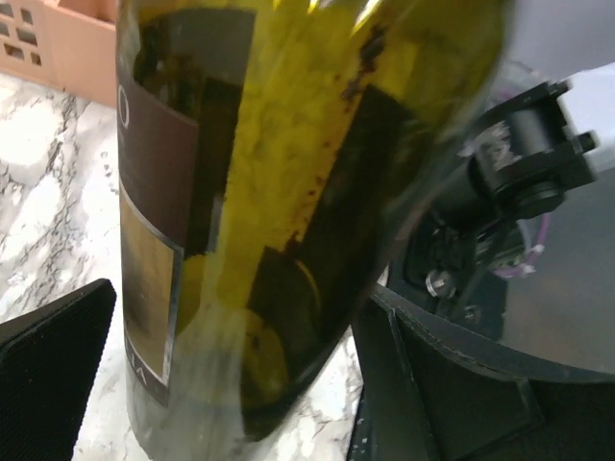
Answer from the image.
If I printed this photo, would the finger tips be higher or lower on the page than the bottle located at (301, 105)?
Lower.
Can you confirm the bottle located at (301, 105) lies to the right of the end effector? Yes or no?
Yes.
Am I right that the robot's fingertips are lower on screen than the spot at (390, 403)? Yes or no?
No.
